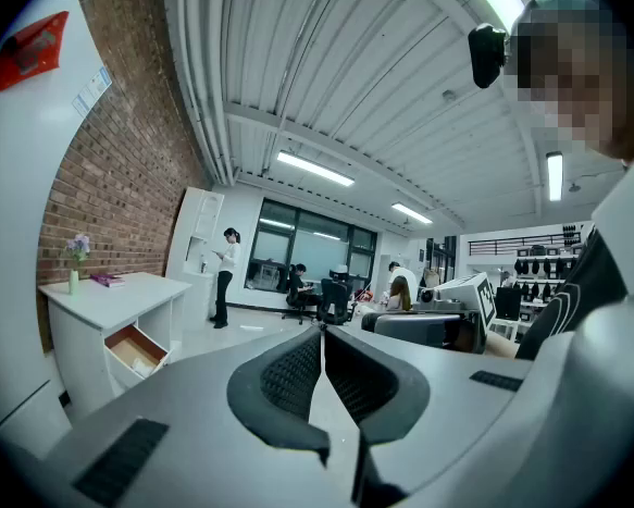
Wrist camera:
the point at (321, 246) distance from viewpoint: 4.49m
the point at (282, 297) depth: 3.84m
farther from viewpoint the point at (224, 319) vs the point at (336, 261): the point at (336, 261)
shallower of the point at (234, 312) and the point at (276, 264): the point at (234, 312)
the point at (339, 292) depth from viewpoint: 2.65m
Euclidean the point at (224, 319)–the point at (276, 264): 1.89m
